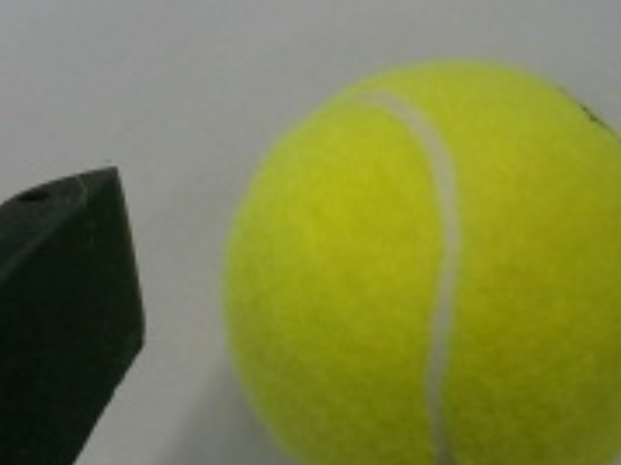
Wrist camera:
Which is farther away in this picture, point (157, 449) or the ball at (456, 289)?
point (157, 449)
What is the depth value of point (431, 175)?
approx. 8.3 cm
farther from camera: point (608, 81) than point (26, 216)?
yes
How far off is point (164, 164) from whoever took this picture?
approx. 15.4 cm
How far off is point (133, 282) from whoever took this picture?
approx. 9.8 cm
